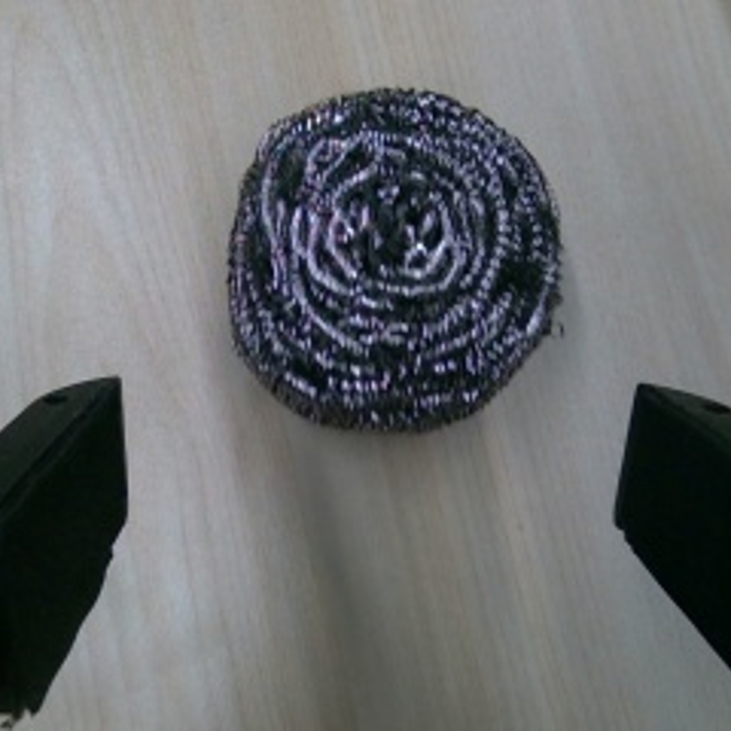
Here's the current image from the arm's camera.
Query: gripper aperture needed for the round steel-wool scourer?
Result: 5.6 centimeters.
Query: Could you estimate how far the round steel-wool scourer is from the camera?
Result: 10.9 centimeters.
